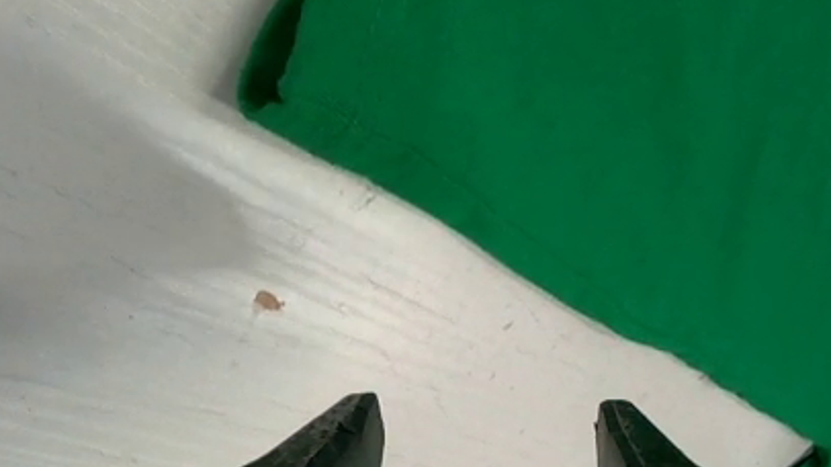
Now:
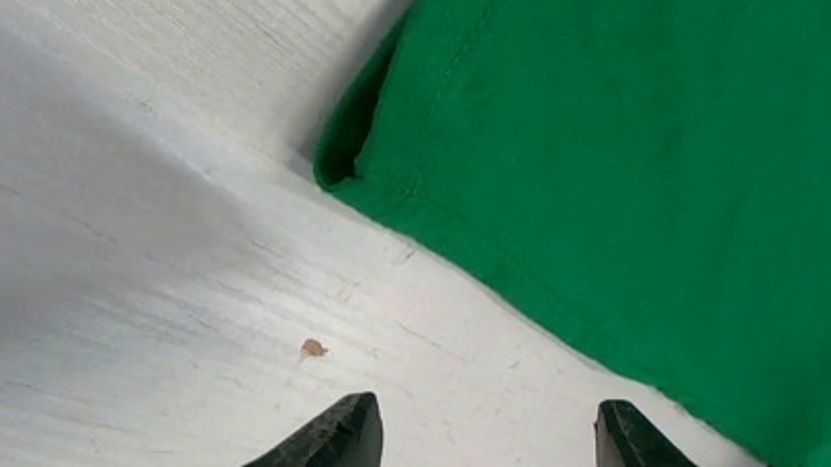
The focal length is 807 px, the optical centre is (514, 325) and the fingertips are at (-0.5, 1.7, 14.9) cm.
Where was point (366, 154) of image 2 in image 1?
[291, 74]
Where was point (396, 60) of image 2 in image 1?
out of view
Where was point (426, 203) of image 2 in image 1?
[374, 137]
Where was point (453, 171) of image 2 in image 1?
[405, 100]
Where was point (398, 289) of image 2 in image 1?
[360, 238]
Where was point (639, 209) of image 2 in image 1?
[638, 154]
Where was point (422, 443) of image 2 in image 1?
[408, 410]
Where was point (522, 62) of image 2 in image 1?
out of view
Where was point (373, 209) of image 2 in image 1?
[310, 142]
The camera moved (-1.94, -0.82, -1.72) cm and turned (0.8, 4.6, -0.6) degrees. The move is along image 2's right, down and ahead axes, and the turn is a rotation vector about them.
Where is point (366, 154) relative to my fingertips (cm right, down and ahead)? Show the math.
Match in image 1: (291, 74)
Lens distortion: small
With the camera's turn undone = (291, 74) rotated by (-0.8, -4.6, 0.6) degrees = (223, 77)
Shift in x = 223 - 366 = -143 px
Pixels from centre = 223 - 514 = -291 px
Depth = (focal length × move right - pixels from centre × move ahead) / shift = (807 × (-1.94) - (-291) × (-1.72)) / (-143) = (-1565.58 - 500.52) / (-143) = -2066.1 / (-143) = 14.4 cm
Right of the camera = (x - centre x) × depth / focal length = (366 - 514) × 14.4 / 807 = -2.6 cm
Down from the camera = (y - centre y) × depth / focal length = (154 - 325) × 14.4 / 807 = -3.1 cm
From the fingertips = (right, down, depth) - fingertips = (-2.6, -3.1, 14.4) - (-0.5, 1.7, 14.9) = (-2.1, -4.8, -0.5) cm
Would the fingertips close on that exact spot? no
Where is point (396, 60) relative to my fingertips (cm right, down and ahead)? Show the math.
Match in image 1: out of view, so can't triangulate
Depth ≈ 14.1 cm
Right of the camera = (x - centre x) × depth / focal length = (396 - 514) × 14.1 / 807 = -2.1 cm
Down from the camera = (y - centre y) × depth / focal length = (60 - 325) × 14.1 / 807 = -4.6 cm
From the fingertips = (right, down, depth) - fingertips = (-2.1, -4.6, 14.1) - (-0.5, 1.7, 14.9) = (-1.6, -6.3, -0.8) cm
Would the fingertips close on that exact spot? no
